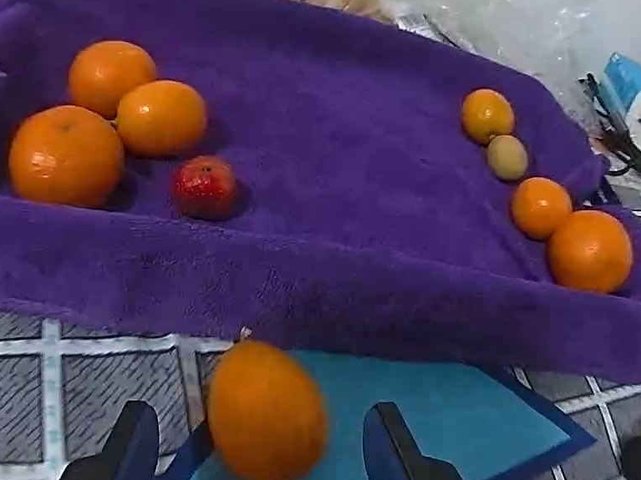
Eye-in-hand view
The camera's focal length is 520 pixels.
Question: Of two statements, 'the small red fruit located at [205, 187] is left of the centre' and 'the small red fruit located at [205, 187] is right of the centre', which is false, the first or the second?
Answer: the second

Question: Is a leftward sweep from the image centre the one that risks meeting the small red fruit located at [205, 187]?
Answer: yes

